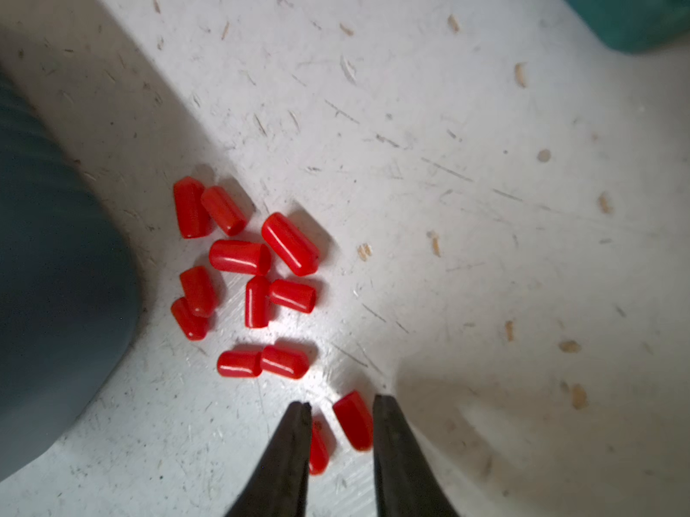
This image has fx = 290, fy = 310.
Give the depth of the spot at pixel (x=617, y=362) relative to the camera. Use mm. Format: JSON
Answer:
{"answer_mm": 92}
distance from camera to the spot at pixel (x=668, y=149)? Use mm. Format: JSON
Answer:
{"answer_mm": 84}
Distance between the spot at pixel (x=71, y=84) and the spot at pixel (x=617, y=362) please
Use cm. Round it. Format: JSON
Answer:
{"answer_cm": 24}
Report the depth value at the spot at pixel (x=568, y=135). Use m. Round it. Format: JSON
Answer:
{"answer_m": 0.09}
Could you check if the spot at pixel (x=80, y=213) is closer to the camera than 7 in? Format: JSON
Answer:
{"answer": true}
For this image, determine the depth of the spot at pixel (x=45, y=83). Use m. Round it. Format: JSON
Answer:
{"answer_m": 0.13}
